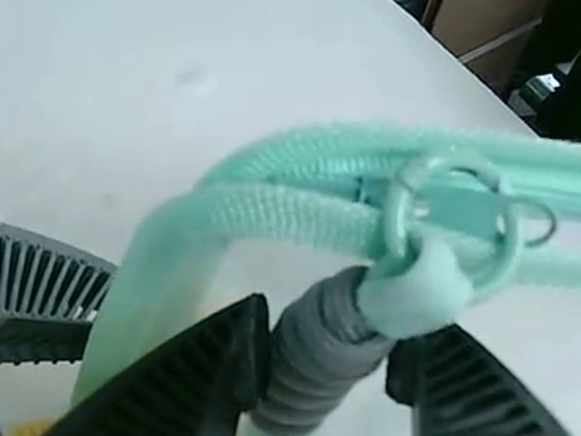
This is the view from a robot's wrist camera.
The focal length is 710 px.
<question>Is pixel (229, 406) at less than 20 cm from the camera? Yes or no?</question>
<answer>Yes.</answer>
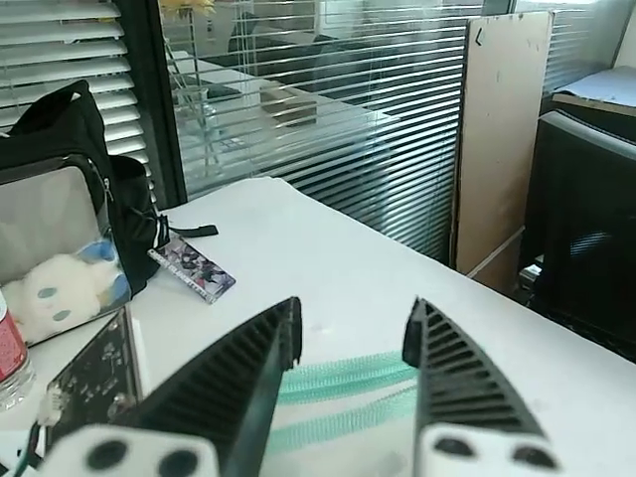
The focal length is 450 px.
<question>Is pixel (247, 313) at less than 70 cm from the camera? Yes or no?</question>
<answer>Yes.</answer>
